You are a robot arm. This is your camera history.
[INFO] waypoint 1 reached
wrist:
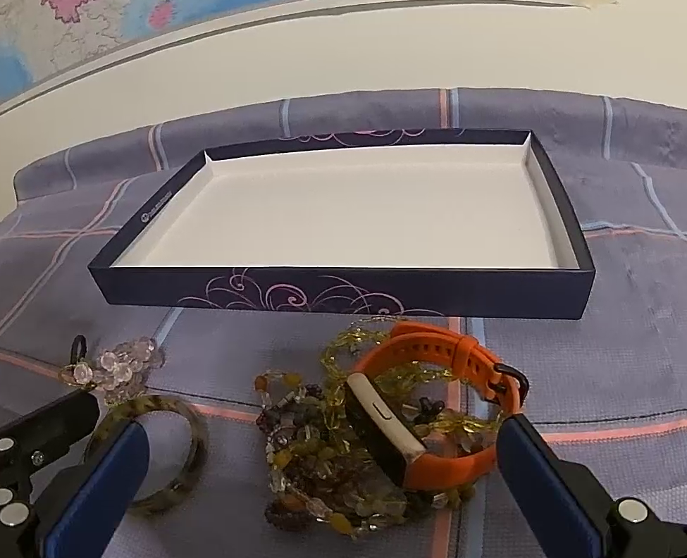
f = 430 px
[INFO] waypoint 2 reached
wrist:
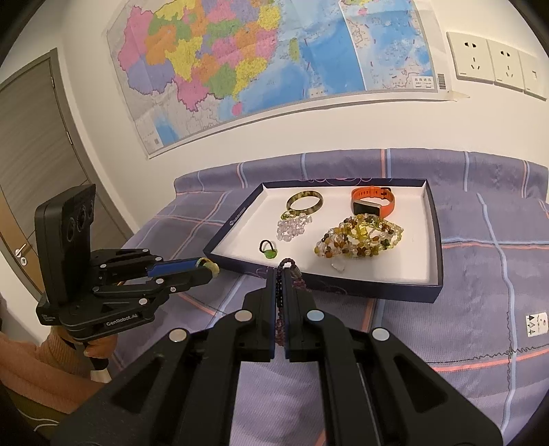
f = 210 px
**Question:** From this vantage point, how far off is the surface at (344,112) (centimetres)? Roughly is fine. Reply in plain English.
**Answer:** Around 34cm.

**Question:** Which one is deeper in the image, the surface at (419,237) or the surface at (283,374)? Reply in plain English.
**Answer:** That would be the surface at (419,237).

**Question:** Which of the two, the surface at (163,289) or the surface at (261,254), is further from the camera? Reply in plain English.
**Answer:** The surface at (261,254), I'd say.

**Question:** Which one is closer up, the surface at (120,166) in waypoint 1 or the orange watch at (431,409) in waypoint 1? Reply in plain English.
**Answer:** The orange watch at (431,409) in waypoint 1.

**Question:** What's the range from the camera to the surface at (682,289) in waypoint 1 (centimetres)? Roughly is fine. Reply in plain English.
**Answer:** 20cm from the camera.

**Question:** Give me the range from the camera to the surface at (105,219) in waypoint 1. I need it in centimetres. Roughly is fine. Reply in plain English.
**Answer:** It's roughly 38cm from the lens.

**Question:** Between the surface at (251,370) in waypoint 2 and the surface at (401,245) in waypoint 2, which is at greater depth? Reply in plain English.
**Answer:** I'd go with the surface at (401,245) in waypoint 2.

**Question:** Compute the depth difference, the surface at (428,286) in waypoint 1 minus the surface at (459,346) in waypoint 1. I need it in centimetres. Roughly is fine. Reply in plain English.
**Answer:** Around 3cm deeper.

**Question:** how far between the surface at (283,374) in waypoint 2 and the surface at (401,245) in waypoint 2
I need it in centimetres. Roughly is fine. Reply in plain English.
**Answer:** Somewhere around 19cm.

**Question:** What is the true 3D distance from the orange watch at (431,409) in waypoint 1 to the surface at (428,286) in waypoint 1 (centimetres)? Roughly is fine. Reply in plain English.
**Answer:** approx 6cm

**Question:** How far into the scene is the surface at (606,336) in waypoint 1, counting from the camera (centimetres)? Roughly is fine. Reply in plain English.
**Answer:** It's about 19cm away.

